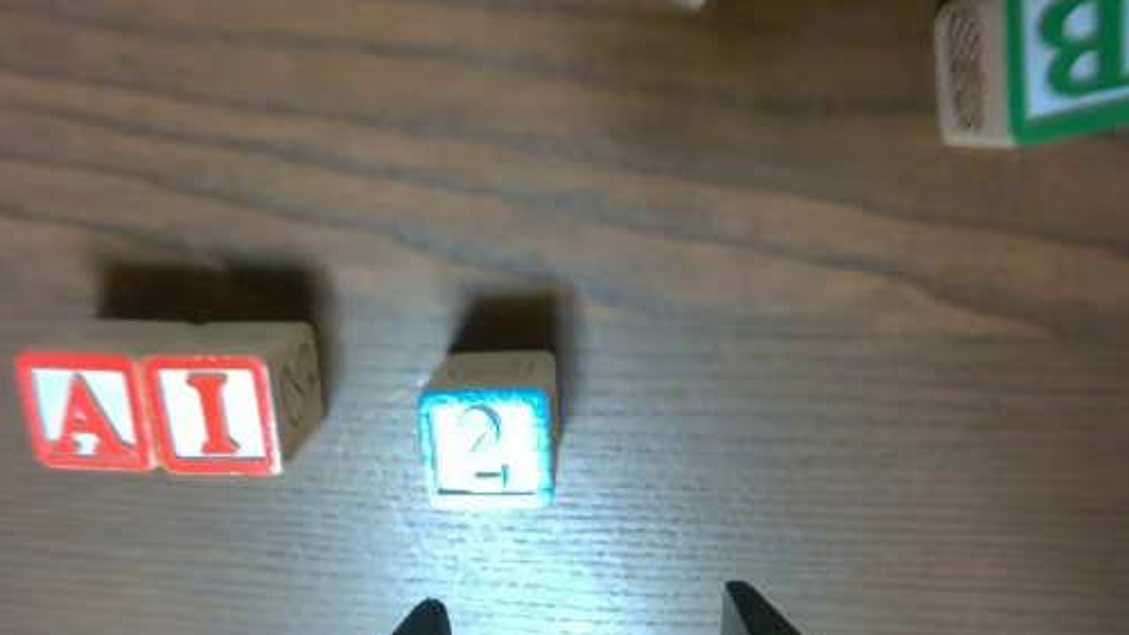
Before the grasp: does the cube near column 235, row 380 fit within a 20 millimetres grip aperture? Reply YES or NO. NO
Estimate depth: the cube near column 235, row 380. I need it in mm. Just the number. 166
